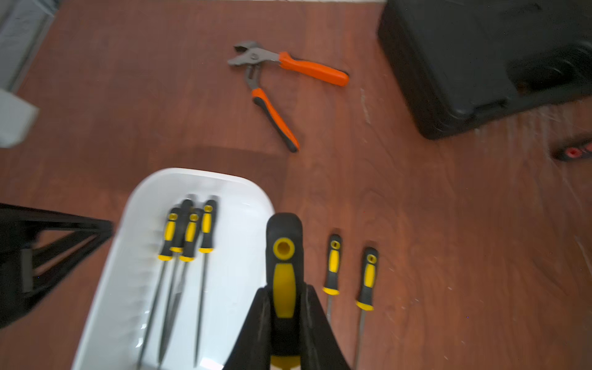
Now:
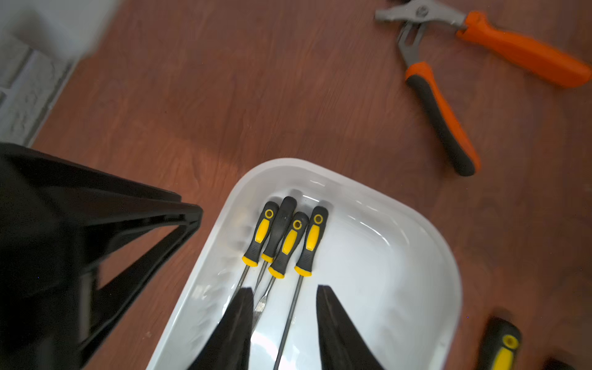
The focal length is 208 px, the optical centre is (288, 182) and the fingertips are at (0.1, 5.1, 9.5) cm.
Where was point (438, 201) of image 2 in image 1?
[288, 173]
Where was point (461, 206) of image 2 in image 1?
[301, 172]
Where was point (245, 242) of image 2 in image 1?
[159, 244]
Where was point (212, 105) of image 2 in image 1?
[120, 150]
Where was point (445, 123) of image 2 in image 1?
[275, 123]
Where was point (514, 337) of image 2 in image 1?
[337, 241]
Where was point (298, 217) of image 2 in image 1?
[194, 212]
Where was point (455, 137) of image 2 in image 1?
[281, 129]
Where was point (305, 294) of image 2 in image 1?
[212, 266]
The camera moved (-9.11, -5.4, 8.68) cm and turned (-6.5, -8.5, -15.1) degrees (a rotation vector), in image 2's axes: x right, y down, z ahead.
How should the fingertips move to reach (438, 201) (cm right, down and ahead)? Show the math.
Match in image 1: (288, 173)
Lens distortion: small
Without the rotation = (288, 173) rotated by (6.5, 8.5, 15.1) degrees = (324, 154)
Parallax in x = 324 - 438 = -114 px
Pixels from centre = 324 - 288 = 36 px
Depth = (focal length * move right - pixels from centre * move ahead) / parallax = (208 * (-9.11) - 36 * 8.68) / (-114) = (-1894.88 - 312.48) / (-114) = -2207.36 / (-114) = 19.4 cm
Right of the camera ≈ 14.1 cm
Down from the camera ≈ 1.6 cm
From the fingertips = (right, down, depth) - fingertips = (14.1, 1.6, 19.4) - (0.1, 5.1, 9.5) = (14.0, -3.5, 9.9) cm
Between the fingers? no
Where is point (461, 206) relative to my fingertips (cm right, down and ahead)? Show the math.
Match in image 1: (301, 172)
Lens distortion: small
Without the rotation = (301, 172) rotated by (6.5, 8.5, 15.1) degrees = (338, 156)
Parallax in x = 338 - 461 = -123 px
Pixels from centre = 338 - 288 = 50 px
Depth = (focal length * move right - pixels from centre * move ahead) / parallax = (208 * (-9.11) - 50 * 8.68) / (-123) = (-1894.88 - 434) / (-123) = -2328.88 / (-123) = 18.9 cm
Right of the camera ≈ 15.8 cm
Down from the camera ≈ 2.0 cm
From the fingertips = (right, down, depth) - fingertips = (15.8, 2.0, 18.9) - (0.1, 5.1, 9.5) = (15.7, -3.1, 9.4) cm
Between the fingers? no
